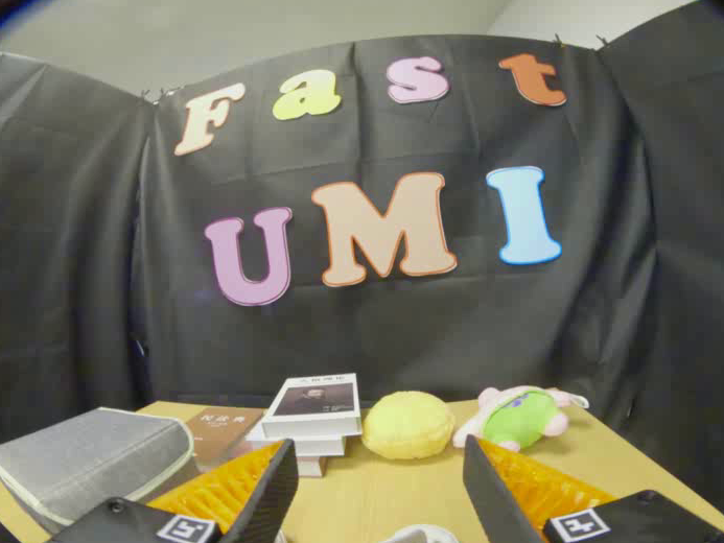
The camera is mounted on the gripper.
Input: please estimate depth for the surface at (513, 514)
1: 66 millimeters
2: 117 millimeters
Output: 1: 66 millimeters
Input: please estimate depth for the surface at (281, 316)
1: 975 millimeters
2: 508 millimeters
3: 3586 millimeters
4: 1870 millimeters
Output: 1: 975 millimeters
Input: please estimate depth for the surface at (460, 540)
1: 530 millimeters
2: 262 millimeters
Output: 2: 262 millimeters
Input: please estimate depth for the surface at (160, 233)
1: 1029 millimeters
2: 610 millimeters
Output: 1: 1029 millimeters
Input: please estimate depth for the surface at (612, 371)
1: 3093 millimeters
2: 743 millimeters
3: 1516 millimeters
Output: 2: 743 millimeters
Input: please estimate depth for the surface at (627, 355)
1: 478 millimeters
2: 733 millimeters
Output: 2: 733 millimeters
